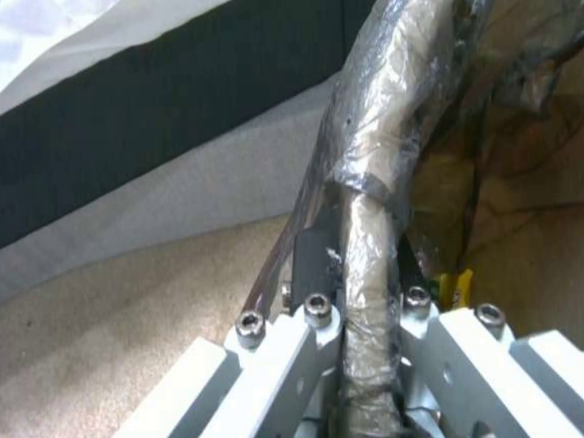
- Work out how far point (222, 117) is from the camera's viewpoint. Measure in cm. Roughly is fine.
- 44 cm.
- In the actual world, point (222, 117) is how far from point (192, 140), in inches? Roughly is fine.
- 2 in.
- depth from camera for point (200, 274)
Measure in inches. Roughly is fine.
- 22 in.
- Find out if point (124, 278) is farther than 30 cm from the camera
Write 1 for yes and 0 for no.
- 1
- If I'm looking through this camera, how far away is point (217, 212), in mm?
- 564 mm.
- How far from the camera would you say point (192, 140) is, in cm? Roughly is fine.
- 44 cm.
